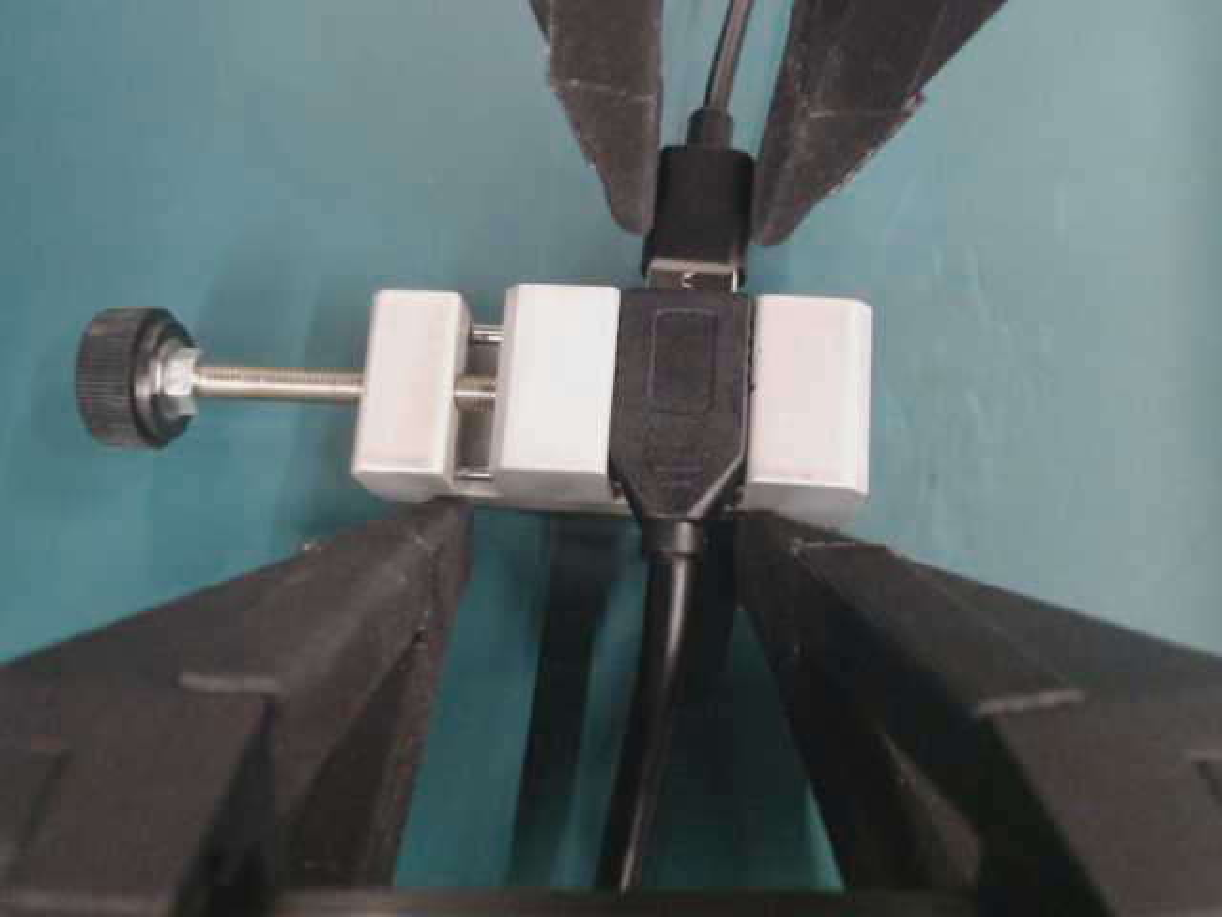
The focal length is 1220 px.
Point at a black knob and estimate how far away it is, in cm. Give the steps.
Position in the image: (125, 344)
Endpoints: (130, 446), (136, 307)
Span in the image = sqrt((136 - 130)**2 + (446 - 307)**2) = 139 px
Real span ~ 1.9 cm
Distance = focal length * real span / span in the image = 1220 * 1.9 / 139 = 16.7 cm
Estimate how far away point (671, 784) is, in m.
0.159
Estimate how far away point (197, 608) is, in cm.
9.5
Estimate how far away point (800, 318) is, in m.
0.159
